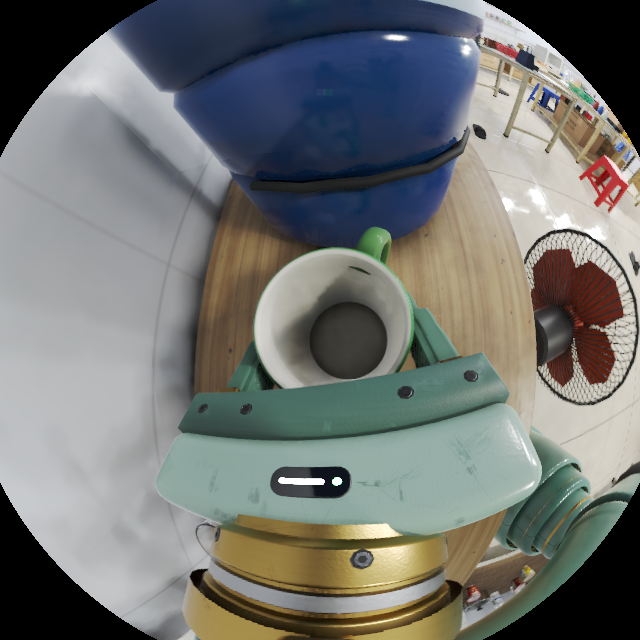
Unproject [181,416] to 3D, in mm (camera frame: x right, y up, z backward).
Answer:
(-193, -135, -238)

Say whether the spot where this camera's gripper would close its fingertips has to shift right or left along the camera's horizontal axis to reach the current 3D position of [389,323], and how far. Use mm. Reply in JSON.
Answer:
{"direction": "right", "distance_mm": 37}

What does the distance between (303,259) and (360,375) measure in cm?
11.2

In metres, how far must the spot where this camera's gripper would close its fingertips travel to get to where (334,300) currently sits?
0.03

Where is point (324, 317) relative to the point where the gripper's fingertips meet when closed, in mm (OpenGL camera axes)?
(-9, -1, -42)

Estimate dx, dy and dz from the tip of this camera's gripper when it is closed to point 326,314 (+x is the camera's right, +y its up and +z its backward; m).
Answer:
(-0.007, 0.002, -0.042)

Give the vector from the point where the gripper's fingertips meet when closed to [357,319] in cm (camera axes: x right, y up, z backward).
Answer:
(1.9, -0.3, -3.4)

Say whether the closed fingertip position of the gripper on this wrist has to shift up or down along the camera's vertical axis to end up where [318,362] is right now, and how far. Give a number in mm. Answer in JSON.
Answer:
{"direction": "down", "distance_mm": 41}

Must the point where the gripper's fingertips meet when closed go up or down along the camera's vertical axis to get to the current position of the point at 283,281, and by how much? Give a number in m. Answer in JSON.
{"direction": "up", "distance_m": 0.018}

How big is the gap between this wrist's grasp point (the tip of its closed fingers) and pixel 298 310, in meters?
0.03

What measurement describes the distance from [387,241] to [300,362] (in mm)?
101

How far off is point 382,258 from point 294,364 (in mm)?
99

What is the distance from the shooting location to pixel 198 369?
0.26 meters

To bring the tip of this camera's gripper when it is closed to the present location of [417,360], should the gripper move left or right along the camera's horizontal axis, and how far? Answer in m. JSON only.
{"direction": "right", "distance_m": 0.034}

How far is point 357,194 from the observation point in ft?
0.46

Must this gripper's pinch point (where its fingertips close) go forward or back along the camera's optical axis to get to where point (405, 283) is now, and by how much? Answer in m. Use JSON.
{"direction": "forward", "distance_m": 0.062}

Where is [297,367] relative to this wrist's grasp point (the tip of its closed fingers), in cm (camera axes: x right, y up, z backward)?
(-2.8, -3.4, 1.4)

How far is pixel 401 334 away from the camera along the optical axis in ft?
0.34

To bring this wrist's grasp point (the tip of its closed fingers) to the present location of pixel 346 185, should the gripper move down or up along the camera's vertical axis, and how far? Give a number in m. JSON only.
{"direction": "up", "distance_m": 0.087}

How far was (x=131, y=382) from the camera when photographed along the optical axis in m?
0.17
